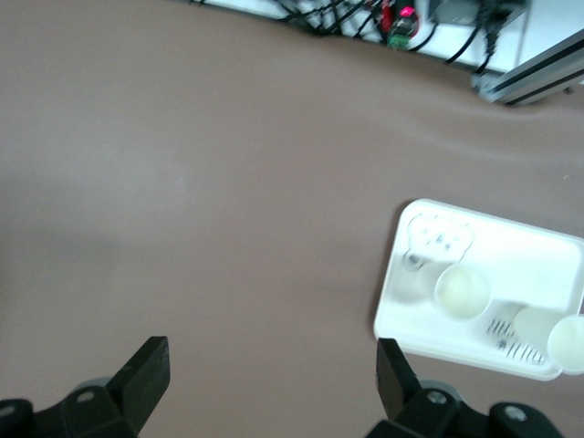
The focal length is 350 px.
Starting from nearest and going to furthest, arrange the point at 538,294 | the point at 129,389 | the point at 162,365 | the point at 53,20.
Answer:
the point at 129,389
the point at 162,365
the point at 53,20
the point at 538,294

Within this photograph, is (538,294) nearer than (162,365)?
No

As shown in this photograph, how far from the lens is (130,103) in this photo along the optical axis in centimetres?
49.3

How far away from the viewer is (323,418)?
524 millimetres

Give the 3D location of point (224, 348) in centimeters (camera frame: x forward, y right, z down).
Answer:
(51.2, -10.3, 18.2)

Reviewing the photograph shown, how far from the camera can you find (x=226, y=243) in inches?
19.98

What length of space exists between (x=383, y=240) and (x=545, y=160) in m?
0.28

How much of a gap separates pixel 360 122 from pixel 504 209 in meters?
0.26

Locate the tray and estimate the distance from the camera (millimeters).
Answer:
[538, 247], 536 millimeters

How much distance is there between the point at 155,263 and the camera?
19.76 inches

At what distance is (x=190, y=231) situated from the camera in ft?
1.65

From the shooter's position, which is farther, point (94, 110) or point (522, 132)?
point (522, 132)

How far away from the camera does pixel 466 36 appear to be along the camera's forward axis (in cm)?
53.0

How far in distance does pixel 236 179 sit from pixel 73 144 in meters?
0.23

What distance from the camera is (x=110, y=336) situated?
0.50m

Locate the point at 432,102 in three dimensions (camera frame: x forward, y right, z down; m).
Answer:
(0.520, 0.204, -0.178)

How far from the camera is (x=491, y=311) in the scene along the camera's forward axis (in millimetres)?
534

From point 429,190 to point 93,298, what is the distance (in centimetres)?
51.0
